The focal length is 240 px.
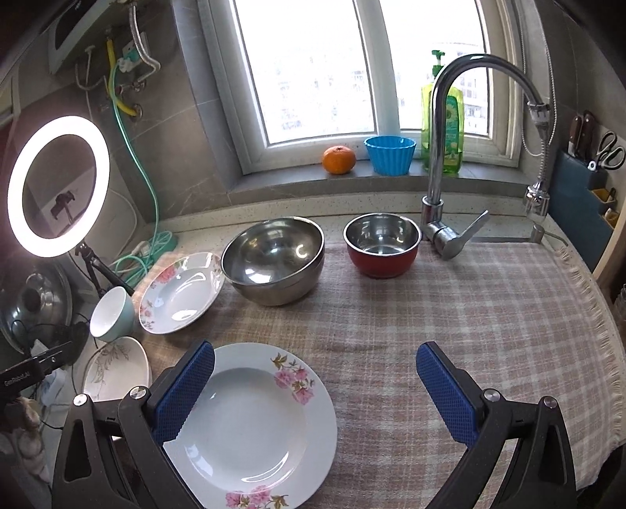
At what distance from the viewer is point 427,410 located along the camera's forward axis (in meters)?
0.202

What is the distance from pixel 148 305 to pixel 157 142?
0.417 meters

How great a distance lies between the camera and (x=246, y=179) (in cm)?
59.6

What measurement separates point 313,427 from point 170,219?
679mm

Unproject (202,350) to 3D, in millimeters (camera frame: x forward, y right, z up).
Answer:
(98, -51, -35)

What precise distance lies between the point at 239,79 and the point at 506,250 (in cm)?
70.1

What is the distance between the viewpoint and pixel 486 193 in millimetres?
438

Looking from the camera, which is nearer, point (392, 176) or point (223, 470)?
point (223, 470)

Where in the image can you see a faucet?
(438, 157)

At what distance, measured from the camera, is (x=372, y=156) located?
1.503ft

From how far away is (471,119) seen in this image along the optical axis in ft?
1.530

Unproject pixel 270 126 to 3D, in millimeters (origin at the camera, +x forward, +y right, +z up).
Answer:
(556, -117, 391)

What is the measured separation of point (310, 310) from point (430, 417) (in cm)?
20.3

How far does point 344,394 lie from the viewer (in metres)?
0.235

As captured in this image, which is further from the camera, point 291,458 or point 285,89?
point 285,89

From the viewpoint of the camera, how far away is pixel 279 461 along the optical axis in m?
0.183

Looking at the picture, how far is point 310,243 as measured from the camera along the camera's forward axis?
1.130 ft

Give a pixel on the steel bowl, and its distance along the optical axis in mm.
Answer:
[274,260], 364 mm

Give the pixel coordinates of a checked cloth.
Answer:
[450, 313]

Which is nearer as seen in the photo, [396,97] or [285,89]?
[396,97]
